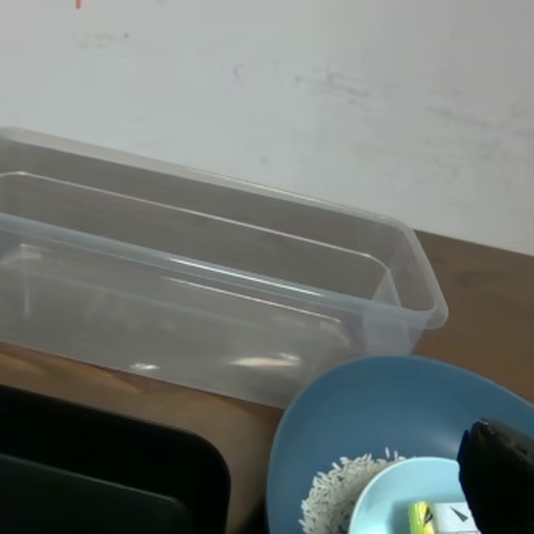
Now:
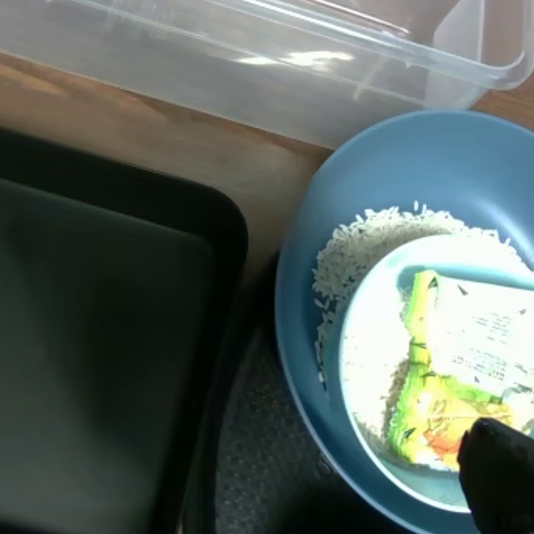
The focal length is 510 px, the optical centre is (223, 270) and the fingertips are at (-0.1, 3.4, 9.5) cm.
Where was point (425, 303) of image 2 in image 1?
out of view
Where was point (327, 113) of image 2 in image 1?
[276, 374]
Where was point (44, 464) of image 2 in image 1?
out of view
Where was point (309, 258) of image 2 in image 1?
[295, 509]
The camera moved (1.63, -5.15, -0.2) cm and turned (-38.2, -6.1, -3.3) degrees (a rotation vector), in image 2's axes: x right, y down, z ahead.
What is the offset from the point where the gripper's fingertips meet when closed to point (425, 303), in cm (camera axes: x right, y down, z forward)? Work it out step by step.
In image 1: out of view, so can't triangulate
Depth by eye: about 24.5 cm
Right of the camera = (x - centre x) * depth / focal length = (425 - 223) * 24.5 / 510 = 9.7 cm
Down from the camera = (y - centre y) * depth / focal length = (303 - 270) * 24.5 / 510 = 1.6 cm
From the fingertips = (right, down, depth) - fingertips = (9.7, 1.6, 24.5) - (-0.1, 3.4, 9.5) = (9.8, -1.8, 15.0) cm
Would the fingertips close on that exact spot? no
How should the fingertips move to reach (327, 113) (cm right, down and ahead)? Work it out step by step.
In image 1: (276, 374)
Lens distortion: small
Without the rotation = (276, 374) rotated by (38.2, 6.1, 3.3) degrees = (346, 18)
Shift in y = 18 - 113 = -95 px
Pixels from centre = 18 - 270 = -252 px
Depth = (focal length * move down - pixels from centre * move ahead) / shift = (510 * (-5.15) - (-252) * (-0.2)) / (-95) = (-2626.5 - 50.4) / (-95) = -2676.9 / (-95) = 28.2 cm
Right of the camera = (x - centre x) * depth / focal length = (327 - 223) * 28.2 / 510 = 5.8 cm
Down from the camera = (y - centre y) * depth / focal length = (113 - 270) * 28.2 / 510 = -8.7 cm
From the fingertips = (right, down, depth) - fingertips = (5.8, -8.7, 28.2) - (-0.1, 3.4, 9.5) = (5.9, -12.1, 18.7) cm
Would the fingertips close on that exact spot? no
